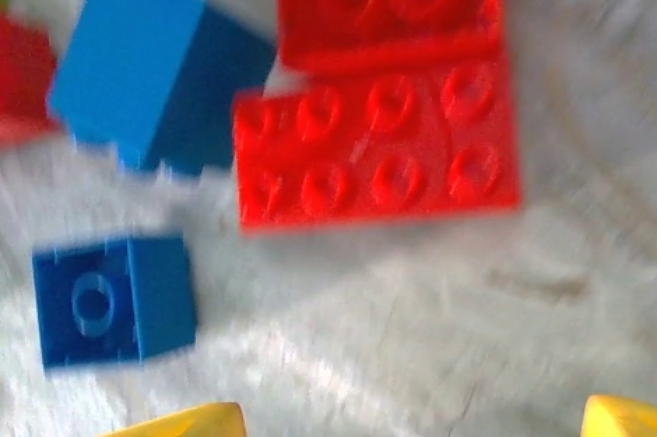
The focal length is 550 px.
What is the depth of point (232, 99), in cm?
13.5
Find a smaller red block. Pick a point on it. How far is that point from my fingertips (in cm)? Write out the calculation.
Where the fingertips would meet: pixel (414, 426), depth ~ 9.3 cm
Smaller red block: pixel (393, 145), depth ~ 11.3 cm
Ahead = object depth - fingertip depth = 11.3 - 9.3 = 2.0 cm
Right of the fingertips ~ -0.4 cm
Down from the fingertips ~ -5.1 cm
Distance = sqrt(ahead**2 + right**2 + down**2) = sqrt(2.0**2 + (-0.4)**2 + (-5.1)**2) = 5.5 cm
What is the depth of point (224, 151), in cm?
14.1
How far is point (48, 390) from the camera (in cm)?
16.5
